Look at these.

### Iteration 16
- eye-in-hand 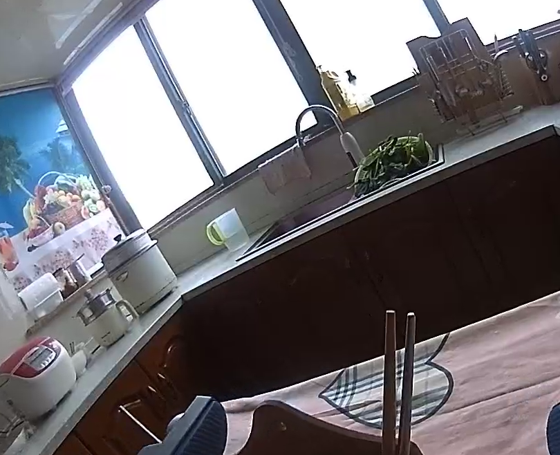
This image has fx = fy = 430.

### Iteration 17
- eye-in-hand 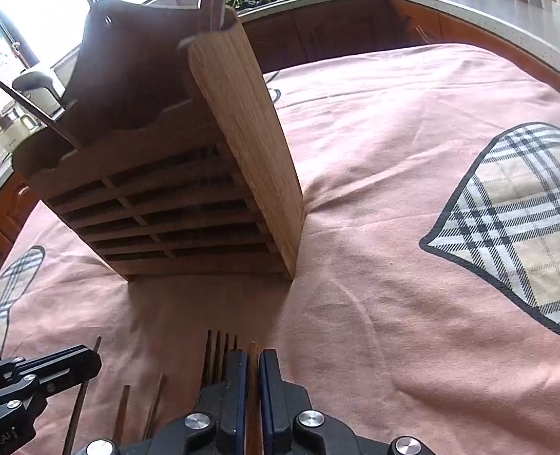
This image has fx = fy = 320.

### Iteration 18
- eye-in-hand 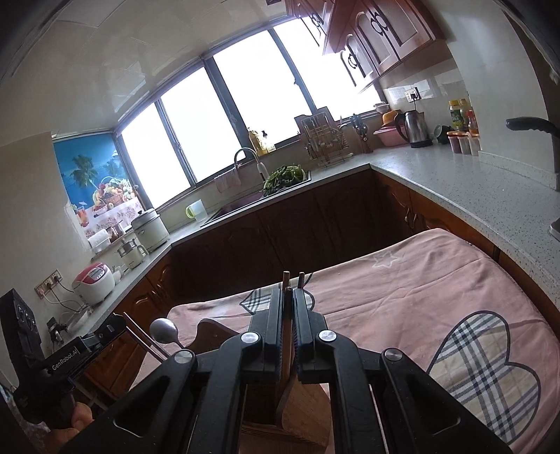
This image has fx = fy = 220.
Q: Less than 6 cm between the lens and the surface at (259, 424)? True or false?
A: False.
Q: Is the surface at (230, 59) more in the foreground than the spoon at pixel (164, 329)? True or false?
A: False.
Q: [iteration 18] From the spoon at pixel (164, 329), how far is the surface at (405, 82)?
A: 173 cm.
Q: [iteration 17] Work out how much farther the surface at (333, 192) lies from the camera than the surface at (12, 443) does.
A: 16 cm.
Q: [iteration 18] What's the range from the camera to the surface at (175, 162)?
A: 190 cm.
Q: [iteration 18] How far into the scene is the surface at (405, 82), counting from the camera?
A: 100 cm.
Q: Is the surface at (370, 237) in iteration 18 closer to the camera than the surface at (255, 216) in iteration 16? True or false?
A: True.
